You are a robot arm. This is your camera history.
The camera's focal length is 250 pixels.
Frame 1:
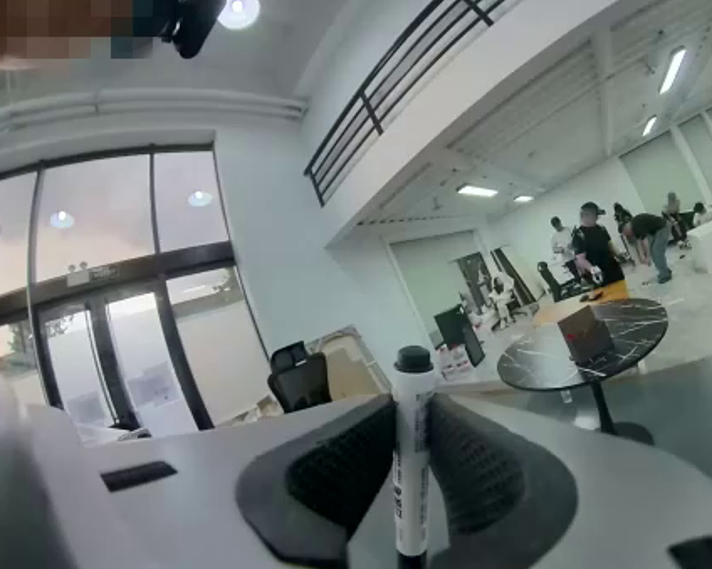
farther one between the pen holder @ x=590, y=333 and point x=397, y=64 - point x=397, y=64
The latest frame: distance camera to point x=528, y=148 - 3.08 m
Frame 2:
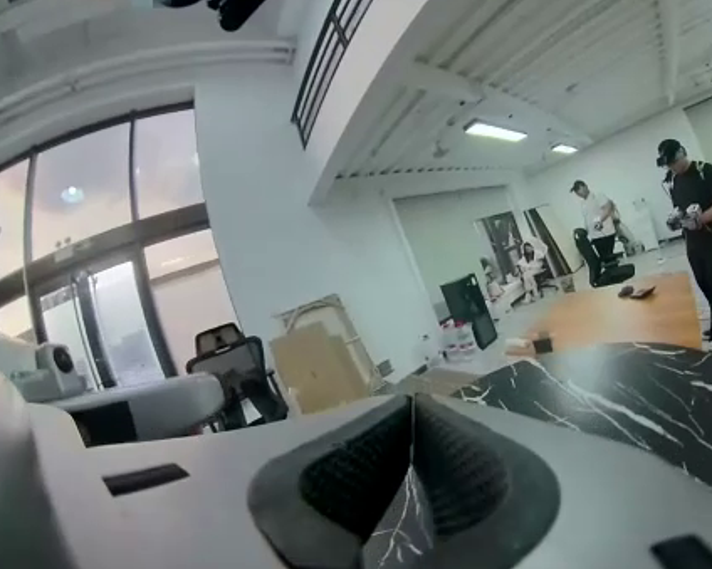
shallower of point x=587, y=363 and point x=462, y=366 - point x=587, y=363
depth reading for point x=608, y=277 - 2.11 m
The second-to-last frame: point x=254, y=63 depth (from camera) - 3.10 m
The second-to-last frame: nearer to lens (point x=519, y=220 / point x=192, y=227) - point x=192, y=227
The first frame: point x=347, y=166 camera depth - 3.29 m
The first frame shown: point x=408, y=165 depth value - 2.35 m
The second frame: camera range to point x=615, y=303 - 1.07 m
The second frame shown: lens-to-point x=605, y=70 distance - 1.48 m
